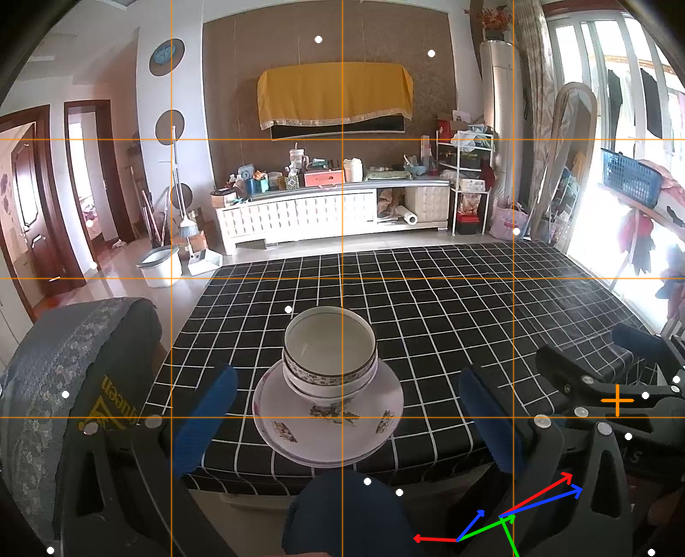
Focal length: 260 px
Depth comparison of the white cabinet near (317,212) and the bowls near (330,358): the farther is the white cabinet.
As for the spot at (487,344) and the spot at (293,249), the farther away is the spot at (293,249).
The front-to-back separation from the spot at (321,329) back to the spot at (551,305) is 0.17 meters.
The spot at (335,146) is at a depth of 1.87 meters.
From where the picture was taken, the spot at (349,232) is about 1.92 meters away.
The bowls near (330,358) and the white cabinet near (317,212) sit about 1.65 meters from each other.
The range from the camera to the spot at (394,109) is 1.68 meters.
